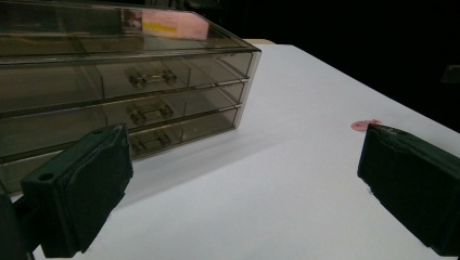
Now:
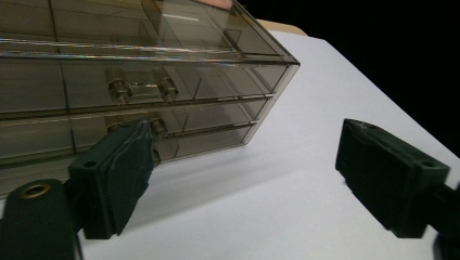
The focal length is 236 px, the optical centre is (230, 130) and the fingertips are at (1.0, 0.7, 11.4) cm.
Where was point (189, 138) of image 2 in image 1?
[190, 122]
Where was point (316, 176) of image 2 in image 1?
[300, 144]
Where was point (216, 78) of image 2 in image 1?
[201, 70]
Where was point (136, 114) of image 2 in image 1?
[148, 100]
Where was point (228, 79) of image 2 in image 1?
[209, 69]
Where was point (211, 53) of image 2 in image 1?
[189, 50]
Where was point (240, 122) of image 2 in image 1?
[227, 107]
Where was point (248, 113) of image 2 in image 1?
[231, 98]
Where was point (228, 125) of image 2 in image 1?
[218, 109]
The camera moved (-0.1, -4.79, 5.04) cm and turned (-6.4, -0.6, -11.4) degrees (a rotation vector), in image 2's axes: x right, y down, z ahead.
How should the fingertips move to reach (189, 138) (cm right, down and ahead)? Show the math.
Same point in image 1: (190, 122)
Lens distortion: small
Without the rotation = (190, 122) rotated by (6.4, 0.6, 11.4) degrees = (197, 88)
Disparity in y = 88 − 138 = -50 px
Pixels from centre = 88 − 130 = -42 px
Depth = (focal length × move down − pixels from centre × move ahead) ÷ disparity = (236 × (-4.79) − (-42) × 5.04) ÷ (-50) = (-1130.44 − (-211.68)) ÷ (-50) = -918.76 ÷ (-50) = 18.4 cm
Right of the camera = (x − centre x) × depth ÷ focal length = (189 − 230) × 18.4 ÷ 236 = -3.2 cm
Down from the camera = (y − centre y) × depth ÷ focal length = (138 − 130) × 18.4 ÷ 236 = 0.6 cm
From the fingertips = (right, down, depth) − fingertips = (-3.2, 0.6, 18.4) − (1.0, 0.7, 11.4) = (-4.2, -0.1, 7.0) cm
Would closing now pinch that exact spot? no
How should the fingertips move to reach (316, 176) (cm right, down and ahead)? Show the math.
Same point in image 1: (300, 144)
Lens distortion: small
Without the rotation = (300, 144) rotated by (6.4, 0.6, 11.4) degrees = (301, 132)
Disparity in y = 132 − 176 = -44 px
Pixels from centre = 132 − 130 = 2 px
Depth = (focal length × move down − pixels from centre × move ahead) ÷ disparity = (236 × (-4.79) − 2 × 5.04) ÷ (-44) = (-1130.44 − 10.08) ÷ (-44) = -1140.52 ÷ (-44) = 25.9 cm
Right of the camera = (x − centre x) × depth ÷ focal length = (316 − 230) × 25.9 ÷ 236 = 9.4 cm
Down from the camera = (y − centre y) × depth ÷ focal length = (176 − 130) × 25.9 ÷ 236 = 5.0 cm
From the fingertips = (right, down, depth) − fingertips = (9.4, 5.0, 25.9) − (1.0, 0.7, 11.4) = (8.4, 4.3, 14.5) cm
Would closing now pinch that exact spot? no
